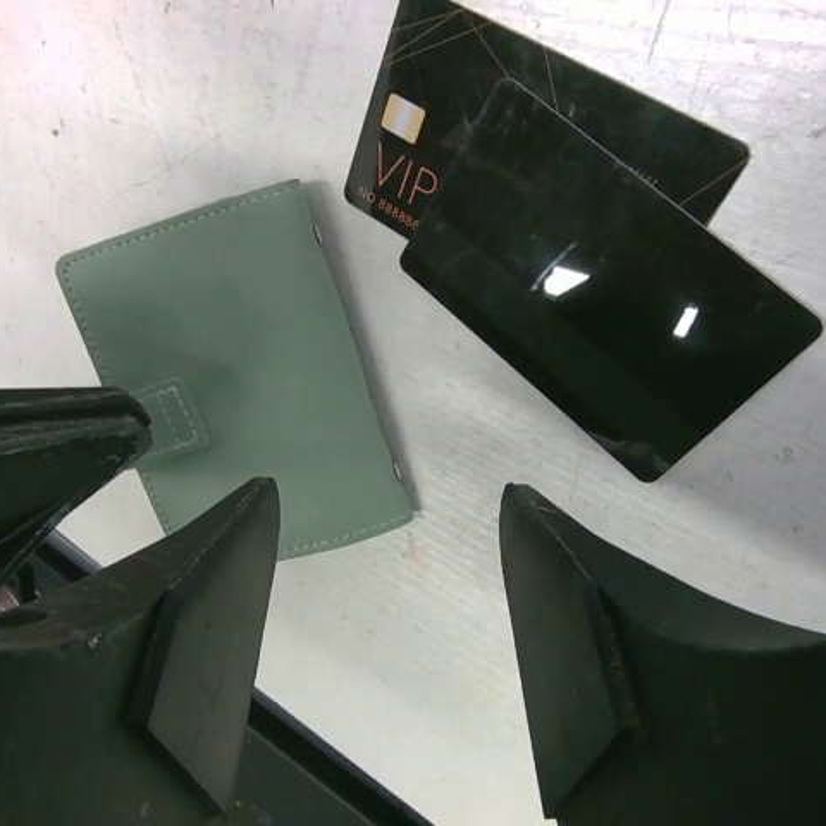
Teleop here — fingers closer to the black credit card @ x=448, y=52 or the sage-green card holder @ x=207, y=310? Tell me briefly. It would be the sage-green card holder.
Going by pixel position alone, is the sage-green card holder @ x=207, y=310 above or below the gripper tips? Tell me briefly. In the picture, the sage-green card holder @ x=207, y=310 is above the gripper tips.
